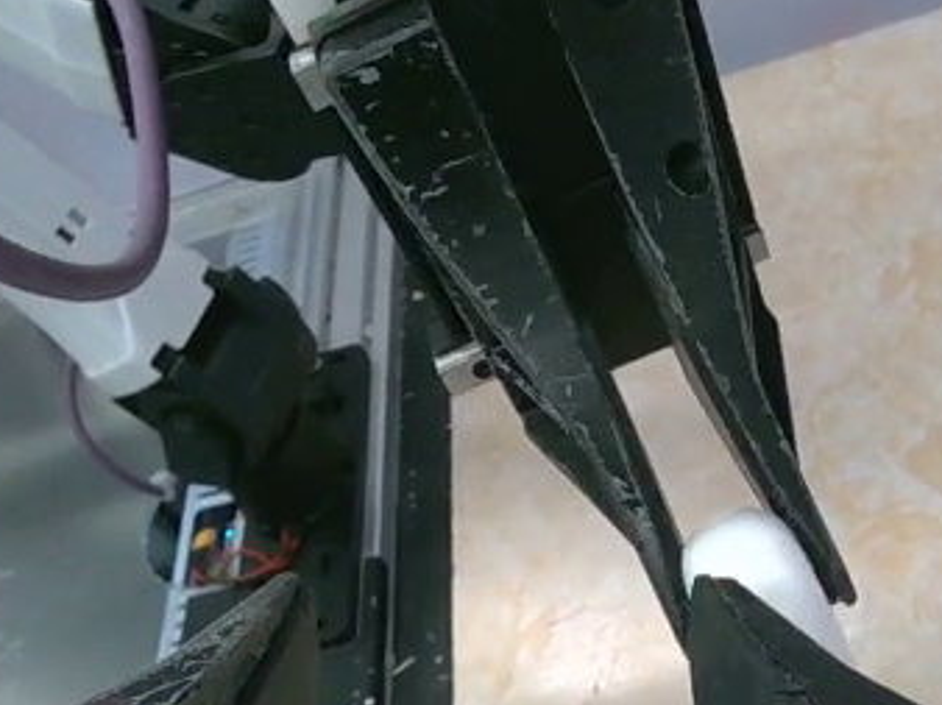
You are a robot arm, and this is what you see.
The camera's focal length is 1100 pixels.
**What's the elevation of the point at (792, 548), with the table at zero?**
28.9cm

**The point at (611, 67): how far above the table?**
34.3cm

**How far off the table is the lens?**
45.1cm

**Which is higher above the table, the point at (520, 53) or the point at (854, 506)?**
the point at (520, 53)

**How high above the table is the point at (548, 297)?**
31.8cm

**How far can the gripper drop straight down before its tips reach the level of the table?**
32.7cm

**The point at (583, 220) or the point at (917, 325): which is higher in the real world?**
the point at (583, 220)

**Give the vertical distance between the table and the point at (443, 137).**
34.3cm

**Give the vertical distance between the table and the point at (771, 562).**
29.2cm

